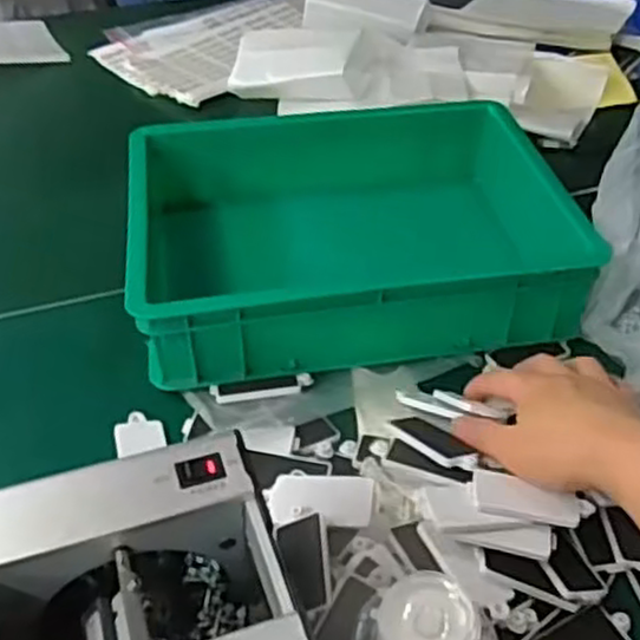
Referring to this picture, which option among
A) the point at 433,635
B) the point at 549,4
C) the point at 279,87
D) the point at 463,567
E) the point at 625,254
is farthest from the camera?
the point at 549,4

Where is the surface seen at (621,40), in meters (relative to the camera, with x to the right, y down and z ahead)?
(0.352, -0.326, 0.962)

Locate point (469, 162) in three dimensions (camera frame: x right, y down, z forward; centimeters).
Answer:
(14.0, -14.7, 77.5)

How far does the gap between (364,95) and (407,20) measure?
0.173 m

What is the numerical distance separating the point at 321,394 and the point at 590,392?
19.2 centimetres

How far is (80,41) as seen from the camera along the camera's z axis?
1.035 meters

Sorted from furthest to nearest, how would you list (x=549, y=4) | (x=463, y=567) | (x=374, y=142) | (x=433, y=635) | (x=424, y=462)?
(x=549, y=4) → (x=374, y=142) → (x=424, y=462) → (x=463, y=567) → (x=433, y=635)

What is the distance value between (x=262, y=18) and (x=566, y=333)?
23.90 inches

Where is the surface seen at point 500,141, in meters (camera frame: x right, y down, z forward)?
(0.160, -0.159, 0.737)

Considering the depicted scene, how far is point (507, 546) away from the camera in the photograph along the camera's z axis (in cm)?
46.5

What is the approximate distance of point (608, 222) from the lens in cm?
60.2

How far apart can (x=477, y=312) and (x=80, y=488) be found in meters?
0.332

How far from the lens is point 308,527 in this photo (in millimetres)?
472

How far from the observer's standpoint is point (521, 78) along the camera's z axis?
0.848m

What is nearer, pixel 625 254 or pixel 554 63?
pixel 625 254

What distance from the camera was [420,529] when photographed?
47.9 centimetres

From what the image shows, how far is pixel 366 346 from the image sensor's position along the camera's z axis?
611 millimetres

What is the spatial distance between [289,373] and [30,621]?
0.895ft

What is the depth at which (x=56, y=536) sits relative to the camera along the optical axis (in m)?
0.353

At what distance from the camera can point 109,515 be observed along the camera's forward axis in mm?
360

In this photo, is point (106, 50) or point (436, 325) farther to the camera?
point (106, 50)

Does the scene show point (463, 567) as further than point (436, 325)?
No

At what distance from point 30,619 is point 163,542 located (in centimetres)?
6.6
